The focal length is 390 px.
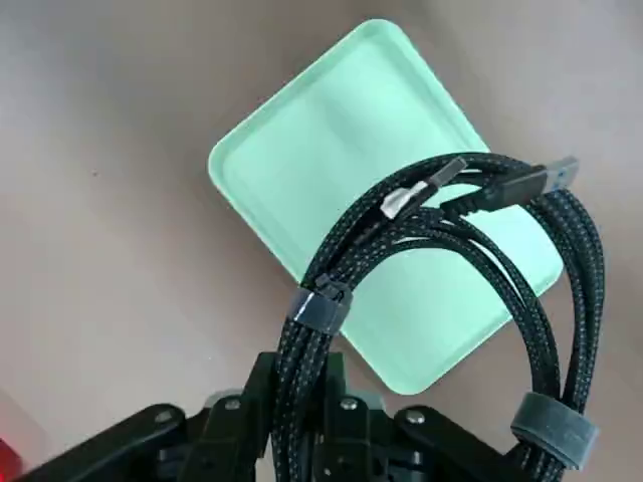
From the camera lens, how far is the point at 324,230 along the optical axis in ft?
1.477

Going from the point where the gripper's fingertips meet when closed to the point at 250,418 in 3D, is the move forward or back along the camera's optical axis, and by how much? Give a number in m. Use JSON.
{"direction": "back", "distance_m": 0.049}

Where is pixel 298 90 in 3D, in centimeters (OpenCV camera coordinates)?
(-2.7, -17.2, 43.0)

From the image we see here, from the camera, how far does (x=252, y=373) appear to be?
0.131 meters

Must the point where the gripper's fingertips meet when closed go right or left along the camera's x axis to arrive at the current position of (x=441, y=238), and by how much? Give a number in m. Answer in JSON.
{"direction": "right", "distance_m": 0.054}

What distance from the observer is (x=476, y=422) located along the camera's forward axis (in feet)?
1.617

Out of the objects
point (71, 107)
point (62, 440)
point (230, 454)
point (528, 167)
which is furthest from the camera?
point (62, 440)

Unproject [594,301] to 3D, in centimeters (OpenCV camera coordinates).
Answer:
(10.7, 2.2, 15.2)

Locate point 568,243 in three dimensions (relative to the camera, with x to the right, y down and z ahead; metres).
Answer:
(0.096, -0.001, 0.151)

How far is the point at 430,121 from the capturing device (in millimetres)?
443

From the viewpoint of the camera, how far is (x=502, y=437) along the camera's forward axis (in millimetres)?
498

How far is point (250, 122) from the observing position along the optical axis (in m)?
0.428

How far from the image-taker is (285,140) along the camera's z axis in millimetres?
436

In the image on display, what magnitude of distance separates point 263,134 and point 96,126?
0.181 metres

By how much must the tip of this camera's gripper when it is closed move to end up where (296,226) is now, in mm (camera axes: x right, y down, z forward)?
(-22, -74, 292)

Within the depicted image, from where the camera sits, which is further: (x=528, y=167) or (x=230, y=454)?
(x=528, y=167)

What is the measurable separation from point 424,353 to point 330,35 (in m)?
0.386

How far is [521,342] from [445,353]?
0.099 meters

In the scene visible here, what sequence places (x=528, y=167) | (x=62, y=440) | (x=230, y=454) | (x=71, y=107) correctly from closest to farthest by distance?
(x=230, y=454) → (x=528, y=167) → (x=71, y=107) → (x=62, y=440)

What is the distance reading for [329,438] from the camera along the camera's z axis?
0.086 metres

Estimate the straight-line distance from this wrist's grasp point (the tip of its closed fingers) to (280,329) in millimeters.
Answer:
312

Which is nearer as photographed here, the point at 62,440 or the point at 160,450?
the point at 160,450

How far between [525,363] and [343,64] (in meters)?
0.424

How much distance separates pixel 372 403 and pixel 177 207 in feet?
1.257

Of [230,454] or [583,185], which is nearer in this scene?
[230,454]

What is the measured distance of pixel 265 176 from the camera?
1.442 feet

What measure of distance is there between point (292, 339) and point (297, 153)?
0.336 metres
